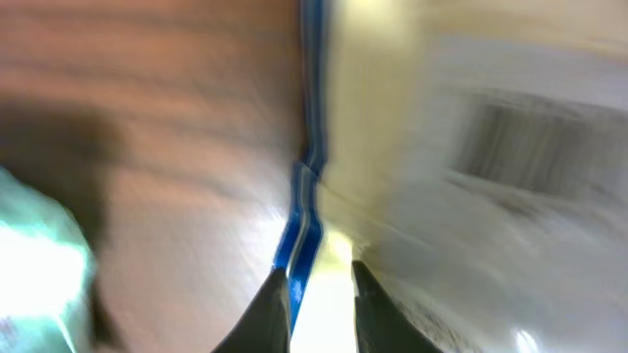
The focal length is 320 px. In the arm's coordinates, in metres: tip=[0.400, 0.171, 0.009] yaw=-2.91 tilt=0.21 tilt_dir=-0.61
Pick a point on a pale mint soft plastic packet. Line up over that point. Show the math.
Pale mint soft plastic packet: pixel (46, 259)
Going straight down, the gripper lands at: (316, 267)
Gap right in the image ≈ -0.085 m
Gap up in the image ≈ 0.006 m
Image right, in the arm's axes = (cos(yaw), sin(yaw)) = (cos(-2.91), sin(-2.91)) = (-0.973, -0.230)
Image up, in the arm's axes = (-sin(yaw), cos(yaw)) = (0.230, -0.973)
Move = gap right * image right + gap up * image up = -0.085 * (-0.973, -0.230) + 0.006 * (0.230, -0.973) = (0.084, 0.014) m
Goal = tip + move = (0.400, 0.171) + (0.084, 0.014) = (0.484, 0.185) m
Distance to move = sqrt(0.084^2 + 0.014^2) = 0.085 m
Lined up before the move (within 0.02 m)? 0.085 >= 0.02, so no
